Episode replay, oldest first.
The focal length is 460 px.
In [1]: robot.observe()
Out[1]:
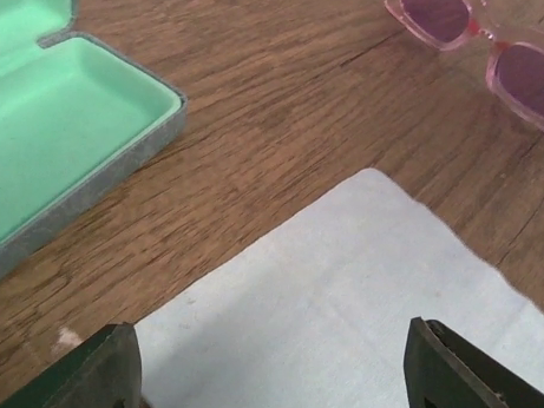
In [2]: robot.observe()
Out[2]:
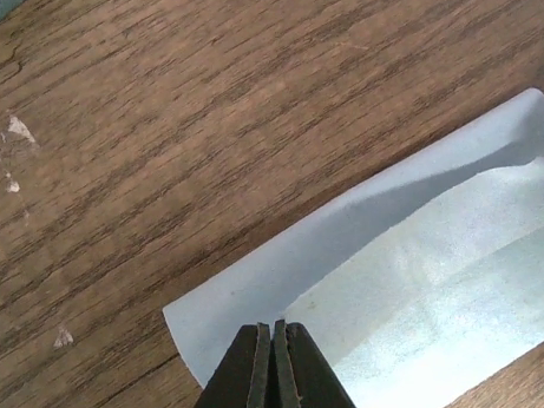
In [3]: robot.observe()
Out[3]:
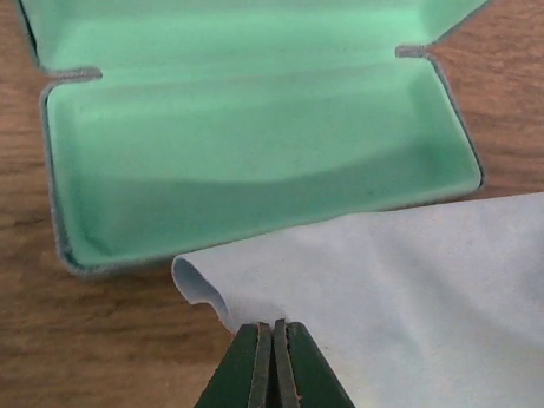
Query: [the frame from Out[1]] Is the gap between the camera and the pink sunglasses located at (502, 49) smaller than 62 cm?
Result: yes
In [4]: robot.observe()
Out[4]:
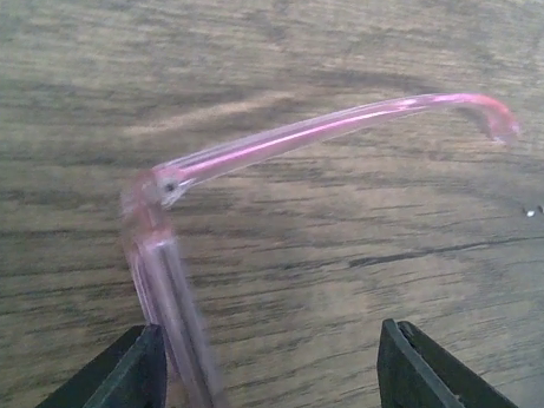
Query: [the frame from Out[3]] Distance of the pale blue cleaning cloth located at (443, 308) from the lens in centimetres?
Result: 12
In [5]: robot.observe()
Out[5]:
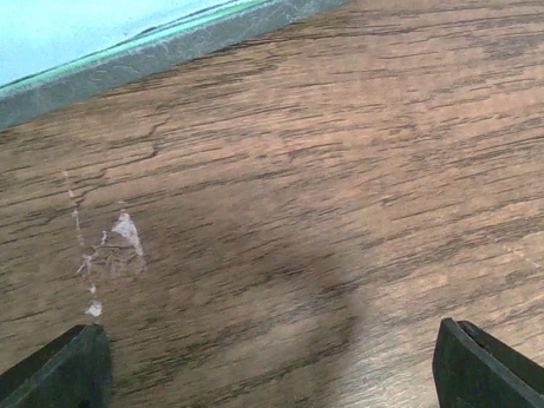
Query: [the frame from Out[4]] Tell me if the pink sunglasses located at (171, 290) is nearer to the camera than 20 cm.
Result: yes
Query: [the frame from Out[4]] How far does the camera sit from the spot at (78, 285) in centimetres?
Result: 11
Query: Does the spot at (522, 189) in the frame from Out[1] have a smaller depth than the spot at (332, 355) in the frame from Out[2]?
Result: no
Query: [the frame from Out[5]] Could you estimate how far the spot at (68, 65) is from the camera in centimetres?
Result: 9
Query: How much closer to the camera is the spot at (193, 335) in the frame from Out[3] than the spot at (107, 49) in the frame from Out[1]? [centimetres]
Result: 4
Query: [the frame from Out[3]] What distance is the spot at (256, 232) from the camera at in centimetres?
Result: 17
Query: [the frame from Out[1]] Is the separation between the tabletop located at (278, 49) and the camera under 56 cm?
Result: yes
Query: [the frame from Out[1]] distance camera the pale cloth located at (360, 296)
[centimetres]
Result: 17
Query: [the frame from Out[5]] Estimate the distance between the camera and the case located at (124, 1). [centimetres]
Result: 11
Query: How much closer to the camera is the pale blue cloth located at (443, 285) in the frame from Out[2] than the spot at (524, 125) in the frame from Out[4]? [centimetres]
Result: 4
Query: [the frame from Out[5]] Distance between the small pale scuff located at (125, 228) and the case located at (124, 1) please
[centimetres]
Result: 5
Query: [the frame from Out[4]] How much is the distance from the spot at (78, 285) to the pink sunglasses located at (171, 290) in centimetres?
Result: 2
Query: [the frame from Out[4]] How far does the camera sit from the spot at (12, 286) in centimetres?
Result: 10
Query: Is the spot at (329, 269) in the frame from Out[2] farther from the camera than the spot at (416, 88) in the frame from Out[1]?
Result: no
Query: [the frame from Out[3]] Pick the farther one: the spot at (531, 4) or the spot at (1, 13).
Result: spot at (531, 4)
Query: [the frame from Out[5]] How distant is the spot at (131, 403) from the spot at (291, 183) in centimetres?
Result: 6
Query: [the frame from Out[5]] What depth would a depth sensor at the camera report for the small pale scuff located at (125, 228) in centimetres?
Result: 11
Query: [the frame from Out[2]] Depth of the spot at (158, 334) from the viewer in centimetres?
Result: 14
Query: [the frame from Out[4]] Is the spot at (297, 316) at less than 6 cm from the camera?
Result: no
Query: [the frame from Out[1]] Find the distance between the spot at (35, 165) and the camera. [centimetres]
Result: 17
